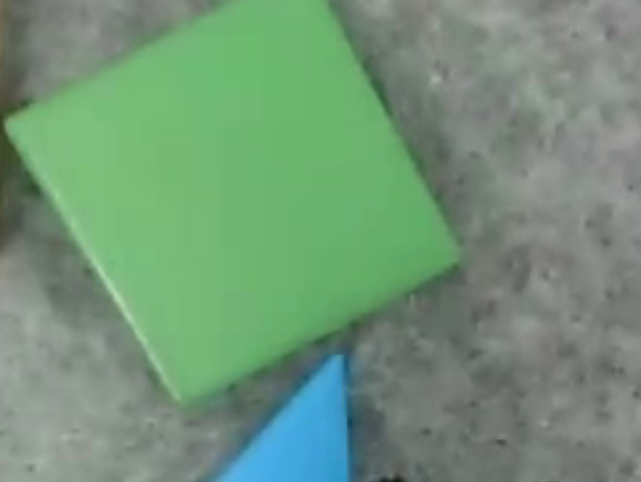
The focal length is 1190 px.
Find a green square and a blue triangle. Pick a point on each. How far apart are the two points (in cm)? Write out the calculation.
Green square: pixel (229, 173), depth ≈ 12.7 cm
Blue triangle: pixel (290, 472), depth ≈ 13.1 cm
Difference in the image plane ≈ 3.3 cm
Depth difference = 13.1 - 12.7 = 0.4 cm
Total distance = sqrt(difference in the image plane^2 + depth difference^2) = sqrt(3.3^2 + 0.4^2) = 3.3 cm
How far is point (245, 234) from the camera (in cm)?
12.7
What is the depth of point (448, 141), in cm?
13.8
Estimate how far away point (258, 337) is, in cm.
12.9
